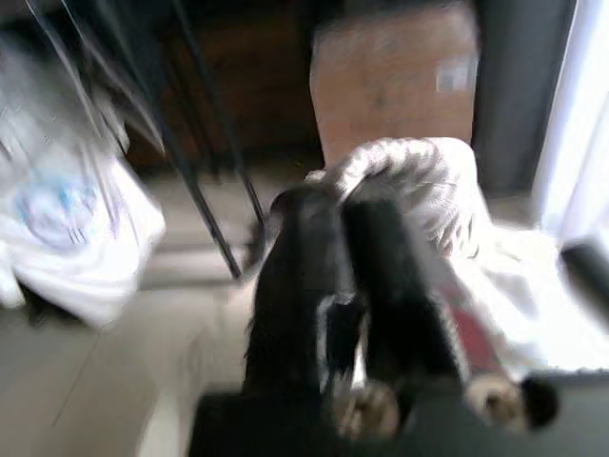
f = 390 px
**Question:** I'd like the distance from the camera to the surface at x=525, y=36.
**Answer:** Around 0.798 meters

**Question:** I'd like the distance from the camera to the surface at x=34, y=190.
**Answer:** Around 0.770 meters

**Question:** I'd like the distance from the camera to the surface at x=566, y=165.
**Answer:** Around 0.885 meters

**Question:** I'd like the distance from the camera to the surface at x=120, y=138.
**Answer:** Around 0.876 meters

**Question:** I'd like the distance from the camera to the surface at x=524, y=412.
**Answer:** Around 0.065 meters

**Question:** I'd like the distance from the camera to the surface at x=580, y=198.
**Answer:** Around 0.873 meters

